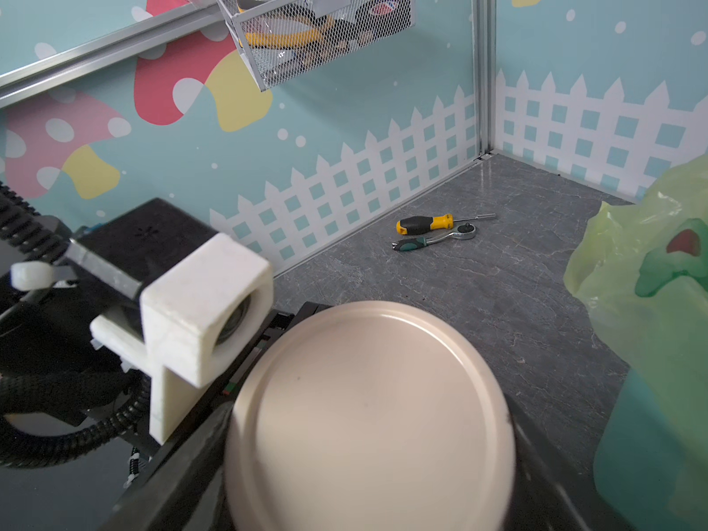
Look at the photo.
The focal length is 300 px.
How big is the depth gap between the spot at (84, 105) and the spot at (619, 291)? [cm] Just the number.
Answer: 29.4
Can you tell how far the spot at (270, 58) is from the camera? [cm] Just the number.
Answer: 39.0
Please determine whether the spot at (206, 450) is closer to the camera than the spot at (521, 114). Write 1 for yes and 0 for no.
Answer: 1
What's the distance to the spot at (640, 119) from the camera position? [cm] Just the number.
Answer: 46.2
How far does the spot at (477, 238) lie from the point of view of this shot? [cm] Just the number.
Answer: 54.0
